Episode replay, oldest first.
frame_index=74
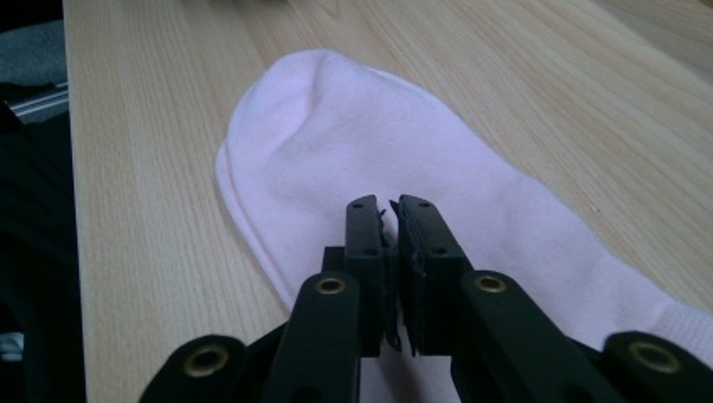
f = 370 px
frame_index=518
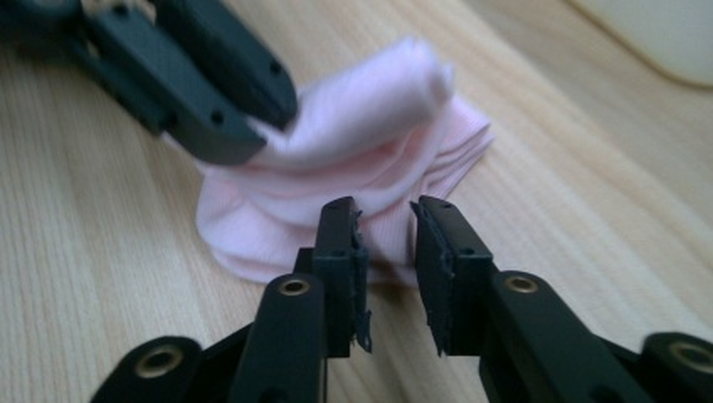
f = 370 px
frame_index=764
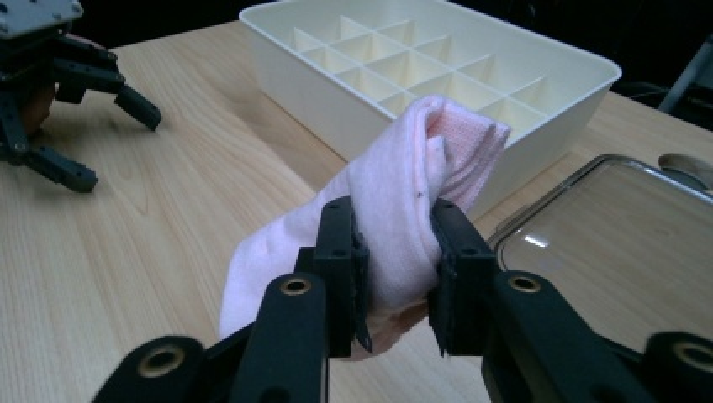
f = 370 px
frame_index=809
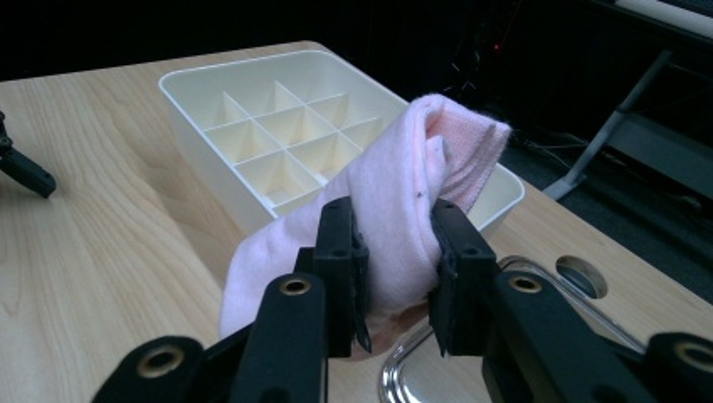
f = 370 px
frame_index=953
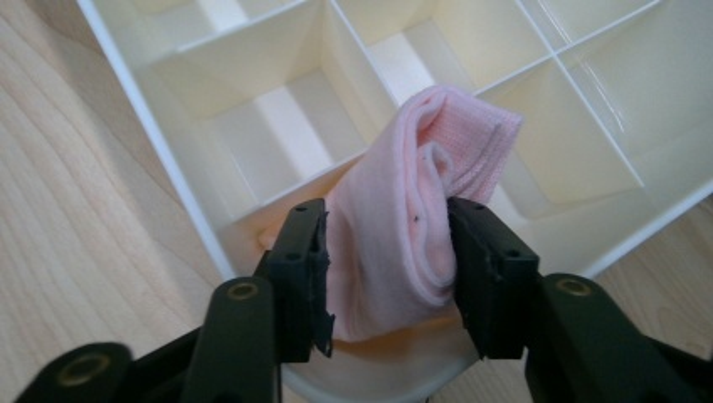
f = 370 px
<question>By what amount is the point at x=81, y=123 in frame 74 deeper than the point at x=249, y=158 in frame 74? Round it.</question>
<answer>approx. 3 centimeters</answer>
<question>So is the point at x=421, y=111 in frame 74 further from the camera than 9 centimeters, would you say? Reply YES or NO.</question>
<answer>YES</answer>
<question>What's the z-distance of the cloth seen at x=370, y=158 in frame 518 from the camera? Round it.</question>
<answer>approx. 10 centimeters</answer>
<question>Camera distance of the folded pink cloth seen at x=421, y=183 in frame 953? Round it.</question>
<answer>approx. 8 centimeters</answer>
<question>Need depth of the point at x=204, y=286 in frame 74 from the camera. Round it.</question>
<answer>approx. 11 centimeters</answer>
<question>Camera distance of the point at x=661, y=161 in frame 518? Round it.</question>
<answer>approx. 13 centimeters</answer>
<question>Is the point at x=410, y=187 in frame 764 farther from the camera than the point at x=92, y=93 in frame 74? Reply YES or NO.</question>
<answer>NO</answer>
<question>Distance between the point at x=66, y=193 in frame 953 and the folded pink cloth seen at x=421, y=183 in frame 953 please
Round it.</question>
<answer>approx. 15 centimeters</answer>
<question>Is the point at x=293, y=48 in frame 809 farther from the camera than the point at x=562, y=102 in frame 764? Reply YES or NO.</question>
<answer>YES</answer>
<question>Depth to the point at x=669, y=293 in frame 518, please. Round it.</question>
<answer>approx. 11 centimeters</answer>
